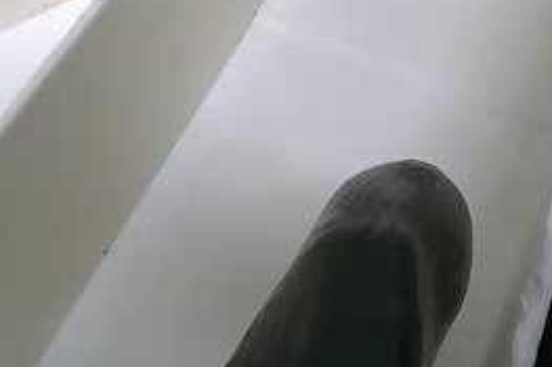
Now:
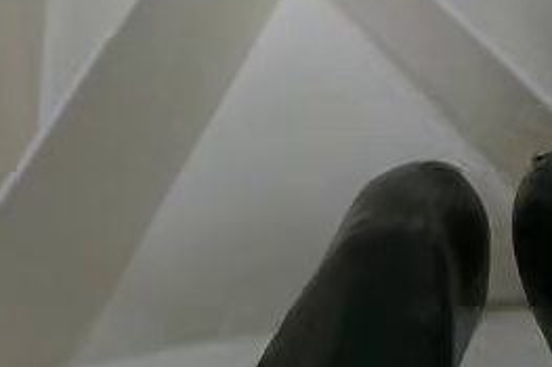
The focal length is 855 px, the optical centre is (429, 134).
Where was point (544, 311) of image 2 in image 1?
on the gripper
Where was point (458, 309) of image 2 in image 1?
on the gripper
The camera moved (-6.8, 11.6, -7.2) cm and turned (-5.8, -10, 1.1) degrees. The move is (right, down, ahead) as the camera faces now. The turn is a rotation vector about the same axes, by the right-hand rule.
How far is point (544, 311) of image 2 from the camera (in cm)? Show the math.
Same point in image 1: it moves with the camera, so can't triangulate
Depth by eye ≈ 9.1 cm
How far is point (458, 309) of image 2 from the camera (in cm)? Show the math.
Same point in image 1: it moves with the camera, so can't triangulate
Depth by eye ≈ 8.0 cm
